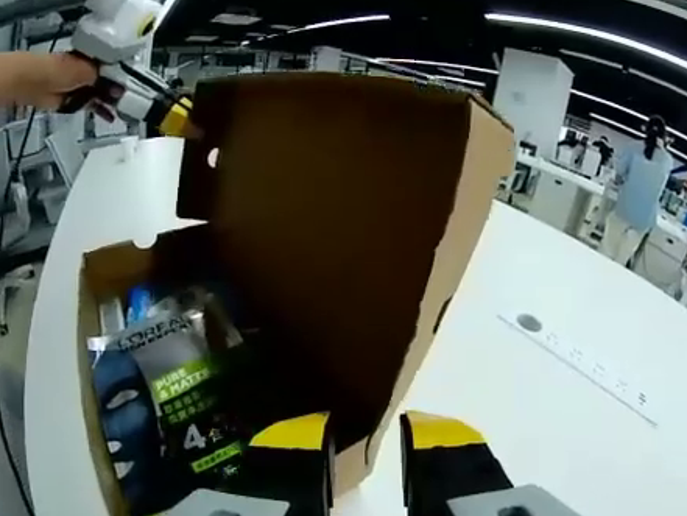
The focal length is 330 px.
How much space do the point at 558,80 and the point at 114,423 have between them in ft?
20.392

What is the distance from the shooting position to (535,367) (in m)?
0.330

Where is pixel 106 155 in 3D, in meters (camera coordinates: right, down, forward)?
(-0.983, -0.430, 1.050)

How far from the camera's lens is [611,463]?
19.8 centimetres

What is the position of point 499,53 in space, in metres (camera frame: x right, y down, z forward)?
(2.725, -3.743, 4.616)

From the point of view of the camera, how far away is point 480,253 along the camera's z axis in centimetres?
59.3

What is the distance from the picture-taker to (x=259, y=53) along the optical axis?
5.565 metres

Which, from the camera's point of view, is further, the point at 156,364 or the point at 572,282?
the point at 572,282

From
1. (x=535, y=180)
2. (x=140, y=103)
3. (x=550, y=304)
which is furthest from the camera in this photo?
(x=535, y=180)

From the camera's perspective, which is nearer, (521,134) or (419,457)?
(419,457)

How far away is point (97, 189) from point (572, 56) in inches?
236.84

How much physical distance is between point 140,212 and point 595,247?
9.937 feet

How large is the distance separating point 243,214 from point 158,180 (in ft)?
2.209

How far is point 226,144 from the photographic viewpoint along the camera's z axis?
288 millimetres

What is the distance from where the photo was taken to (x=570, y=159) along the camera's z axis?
4.290m

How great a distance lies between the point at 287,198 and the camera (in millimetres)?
223

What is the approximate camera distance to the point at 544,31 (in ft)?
10.678

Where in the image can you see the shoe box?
[334,214]
